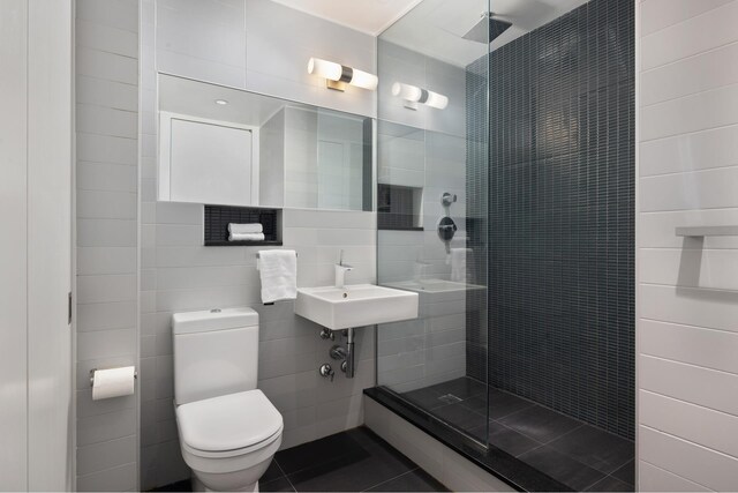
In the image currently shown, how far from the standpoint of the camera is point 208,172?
209 cm

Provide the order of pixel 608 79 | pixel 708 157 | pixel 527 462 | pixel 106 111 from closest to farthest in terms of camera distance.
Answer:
pixel 708 157
pixel 106 111
pixel 527 462
pixel 608 79

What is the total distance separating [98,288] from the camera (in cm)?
140

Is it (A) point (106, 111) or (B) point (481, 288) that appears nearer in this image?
(A) point (106, 111)

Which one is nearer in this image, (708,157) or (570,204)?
(708,157)

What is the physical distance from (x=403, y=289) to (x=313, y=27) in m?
1.76

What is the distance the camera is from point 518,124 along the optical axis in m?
2.71

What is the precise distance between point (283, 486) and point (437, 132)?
213 centimetres

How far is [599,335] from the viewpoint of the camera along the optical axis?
7.56 ft

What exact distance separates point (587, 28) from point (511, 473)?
2541 mm

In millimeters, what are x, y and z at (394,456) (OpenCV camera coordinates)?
(154, 1242, 2244)

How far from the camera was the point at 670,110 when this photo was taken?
119 centimetres

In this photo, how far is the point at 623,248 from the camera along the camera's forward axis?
2199 millimetres

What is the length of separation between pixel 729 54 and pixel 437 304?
1.62 metres

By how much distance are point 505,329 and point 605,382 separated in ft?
2.27

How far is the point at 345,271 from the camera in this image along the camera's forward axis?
2.40 metres

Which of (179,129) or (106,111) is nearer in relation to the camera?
(106,111)

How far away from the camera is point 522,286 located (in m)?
2.69

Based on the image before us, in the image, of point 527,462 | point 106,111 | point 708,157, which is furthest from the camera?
point 527,462

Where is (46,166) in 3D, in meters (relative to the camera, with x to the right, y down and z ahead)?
(-0.53, -0.13, 0.62)

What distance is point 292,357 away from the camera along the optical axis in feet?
7.52

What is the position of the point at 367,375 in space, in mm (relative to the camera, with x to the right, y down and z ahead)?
(-12, 888, 2607)

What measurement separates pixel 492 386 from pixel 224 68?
108 inches
